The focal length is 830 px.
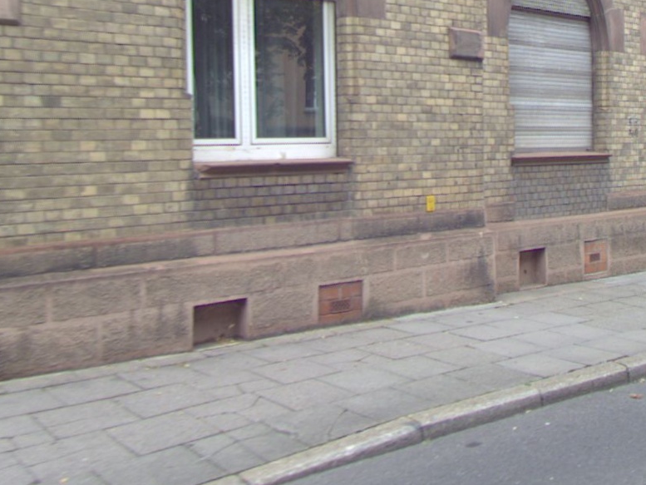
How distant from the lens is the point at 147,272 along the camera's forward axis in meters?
6.33

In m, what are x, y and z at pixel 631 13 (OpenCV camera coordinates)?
(4.09, -2.90, 10.50)

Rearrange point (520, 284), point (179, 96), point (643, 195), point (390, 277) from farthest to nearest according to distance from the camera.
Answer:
1. point (643, 195)
2. point (520, 284)
3. point (390, 277)
4. point (179, 96)

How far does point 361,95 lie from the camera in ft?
24.8

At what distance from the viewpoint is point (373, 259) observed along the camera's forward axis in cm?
767

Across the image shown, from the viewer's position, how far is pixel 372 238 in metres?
7.71

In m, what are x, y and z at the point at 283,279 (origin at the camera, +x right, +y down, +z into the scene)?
(-0.32, 0.30, 7.09)

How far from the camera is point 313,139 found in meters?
7.55

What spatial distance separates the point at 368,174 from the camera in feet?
25.2

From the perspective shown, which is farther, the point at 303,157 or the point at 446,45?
the point at 446,45

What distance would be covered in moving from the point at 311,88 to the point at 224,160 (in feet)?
5.48

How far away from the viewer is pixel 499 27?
8.97 m

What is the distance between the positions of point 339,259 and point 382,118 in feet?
4.43

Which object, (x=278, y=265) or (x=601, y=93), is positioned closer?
(x=278, y=265)

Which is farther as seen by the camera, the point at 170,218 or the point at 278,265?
the point at 278,265

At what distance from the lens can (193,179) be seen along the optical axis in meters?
6.60

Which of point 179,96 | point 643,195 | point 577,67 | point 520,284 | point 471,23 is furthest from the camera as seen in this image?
point 643,195

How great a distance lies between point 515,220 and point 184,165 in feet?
14.1

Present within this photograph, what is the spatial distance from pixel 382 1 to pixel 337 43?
594mm

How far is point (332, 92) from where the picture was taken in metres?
7.62

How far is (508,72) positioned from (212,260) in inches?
169

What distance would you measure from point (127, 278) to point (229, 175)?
3.78 ft

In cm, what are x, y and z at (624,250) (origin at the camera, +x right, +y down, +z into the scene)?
(393, 10, 1060)
